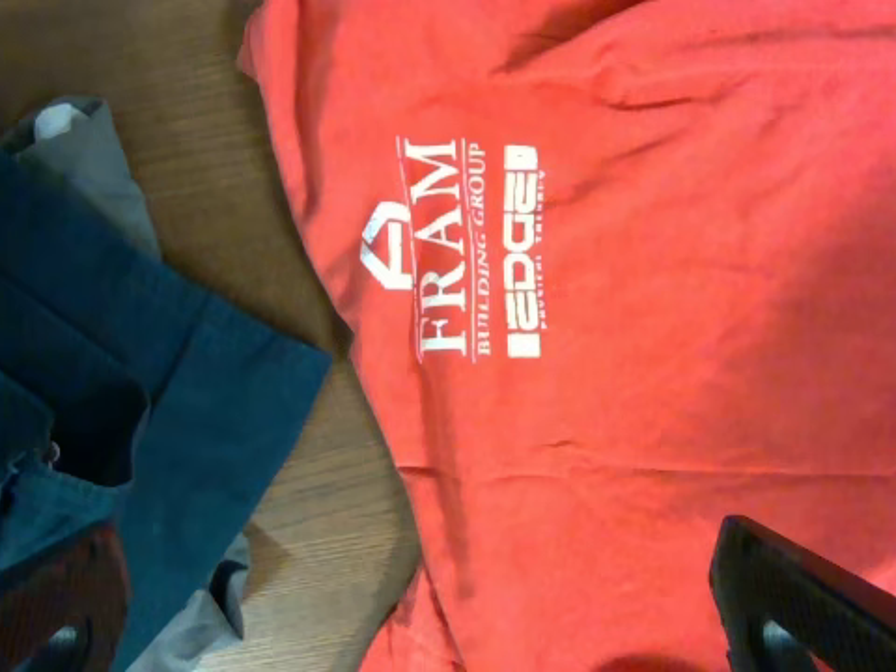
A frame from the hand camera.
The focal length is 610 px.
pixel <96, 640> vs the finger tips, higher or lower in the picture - lower
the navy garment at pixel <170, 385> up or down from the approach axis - down
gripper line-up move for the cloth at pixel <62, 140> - 6.3in left / 1.3in up
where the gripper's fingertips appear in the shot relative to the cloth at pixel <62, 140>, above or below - below
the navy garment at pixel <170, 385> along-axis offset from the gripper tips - 5.7in
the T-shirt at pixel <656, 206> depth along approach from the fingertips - 8.2in
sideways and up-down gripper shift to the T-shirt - 4.3in right / 0.1in up
